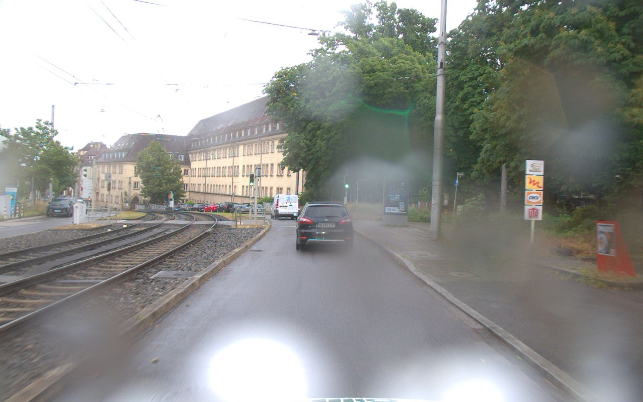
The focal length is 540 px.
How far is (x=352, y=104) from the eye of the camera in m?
51.0

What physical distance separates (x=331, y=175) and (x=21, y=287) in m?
43.4

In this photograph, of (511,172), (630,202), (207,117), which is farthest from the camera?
(207,117)

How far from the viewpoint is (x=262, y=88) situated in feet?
191

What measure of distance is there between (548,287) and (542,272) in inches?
76.1

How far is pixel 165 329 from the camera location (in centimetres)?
615

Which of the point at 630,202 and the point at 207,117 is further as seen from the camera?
the point at 207,117

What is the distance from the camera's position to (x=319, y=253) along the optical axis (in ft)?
51.2

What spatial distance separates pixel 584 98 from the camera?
1410cm

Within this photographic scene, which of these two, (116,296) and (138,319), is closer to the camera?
(138,319)

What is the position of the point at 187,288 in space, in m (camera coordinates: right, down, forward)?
(-2.16, 1.34, 8.39)

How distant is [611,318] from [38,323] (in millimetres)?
7037

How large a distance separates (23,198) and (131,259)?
124 ft

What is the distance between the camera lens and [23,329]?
6110 millimetres

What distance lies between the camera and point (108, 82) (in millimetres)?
19009

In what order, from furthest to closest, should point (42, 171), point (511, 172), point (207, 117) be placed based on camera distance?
point (42, 171) > point (207, 117) > point (511, 172)

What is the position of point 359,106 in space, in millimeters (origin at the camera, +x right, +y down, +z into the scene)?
(3084, -8319, 51495)

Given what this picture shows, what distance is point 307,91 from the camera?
56236 mm

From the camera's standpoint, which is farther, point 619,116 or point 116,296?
point 619,116

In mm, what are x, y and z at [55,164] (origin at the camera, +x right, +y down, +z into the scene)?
(-26877, -3173, 53647)

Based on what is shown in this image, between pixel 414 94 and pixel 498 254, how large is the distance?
3809 centimetres

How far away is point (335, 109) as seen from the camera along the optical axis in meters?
56.1

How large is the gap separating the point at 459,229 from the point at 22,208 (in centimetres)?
3681
